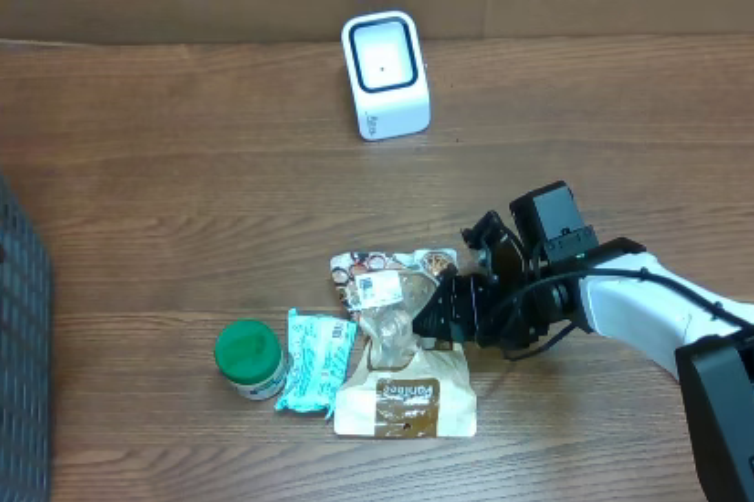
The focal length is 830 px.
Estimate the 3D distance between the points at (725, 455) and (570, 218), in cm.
31.6
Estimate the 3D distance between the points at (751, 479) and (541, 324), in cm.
34.7
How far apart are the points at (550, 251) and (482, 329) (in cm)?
11.2
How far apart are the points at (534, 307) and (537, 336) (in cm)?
7.8
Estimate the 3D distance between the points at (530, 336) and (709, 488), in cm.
35.1
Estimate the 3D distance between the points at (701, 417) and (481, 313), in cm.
33.9
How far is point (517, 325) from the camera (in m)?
0.828
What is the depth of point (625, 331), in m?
0.648
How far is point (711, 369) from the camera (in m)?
0.496
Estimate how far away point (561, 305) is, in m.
0.710
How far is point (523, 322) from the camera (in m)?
0.821
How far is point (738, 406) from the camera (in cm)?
49.5
